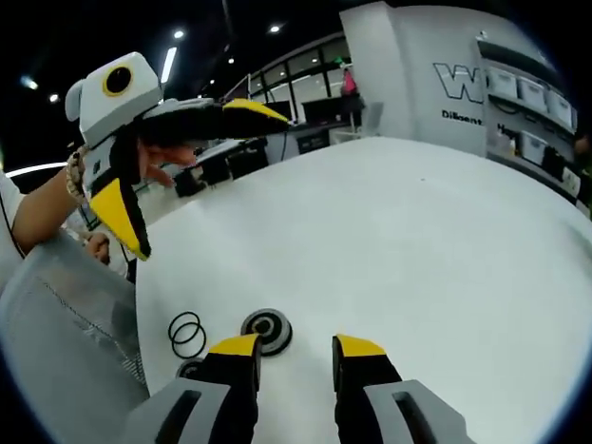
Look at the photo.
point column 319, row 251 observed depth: 24.7 cm
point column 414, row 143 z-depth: 75.3 cm
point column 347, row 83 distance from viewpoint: 188.8 cm
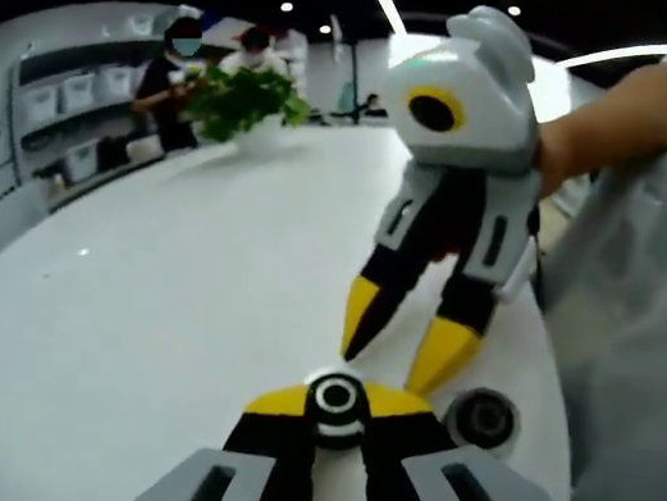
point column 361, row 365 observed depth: 15.5 cm
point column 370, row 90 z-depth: 449.8 cm
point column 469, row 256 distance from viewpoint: 11.8 cm
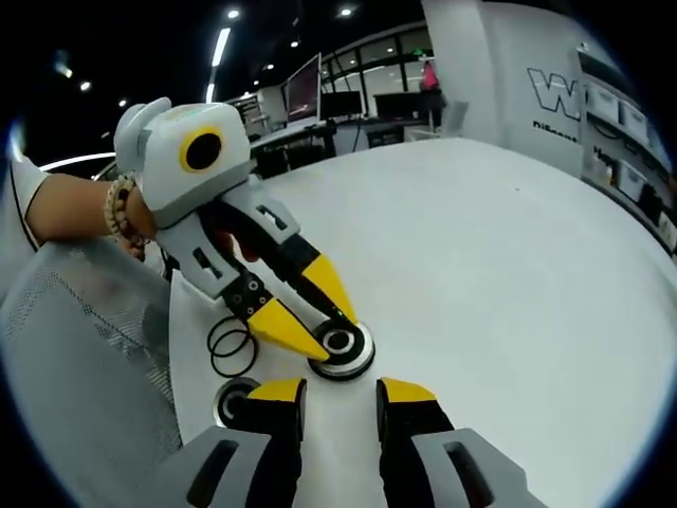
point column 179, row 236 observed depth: 10.8 cm
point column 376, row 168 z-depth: 45.4 cm
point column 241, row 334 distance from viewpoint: 16.9 cm
